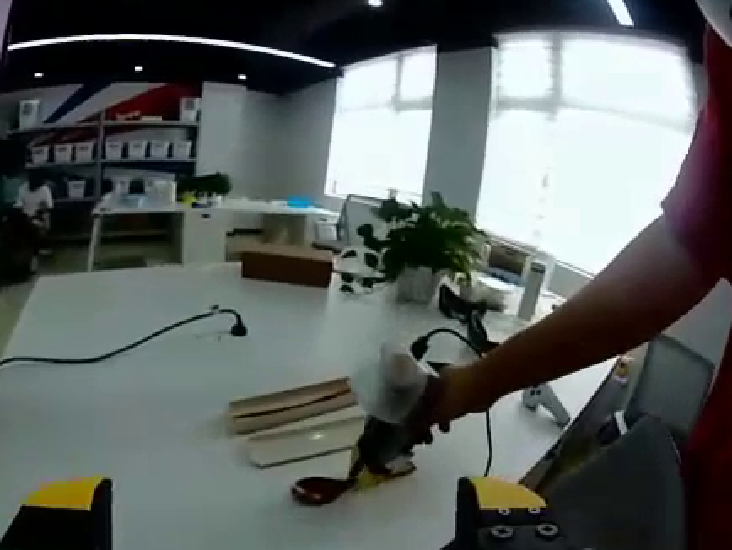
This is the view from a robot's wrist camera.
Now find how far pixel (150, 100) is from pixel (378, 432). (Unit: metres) approx. 6.410 metres
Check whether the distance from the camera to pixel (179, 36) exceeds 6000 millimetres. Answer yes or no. no
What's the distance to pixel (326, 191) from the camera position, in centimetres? approx. 505.8 centimetres
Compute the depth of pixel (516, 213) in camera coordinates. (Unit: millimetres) approx. 2774 millimetres
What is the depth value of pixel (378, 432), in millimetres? approx. 372 millimetres
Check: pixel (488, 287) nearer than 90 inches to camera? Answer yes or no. yes
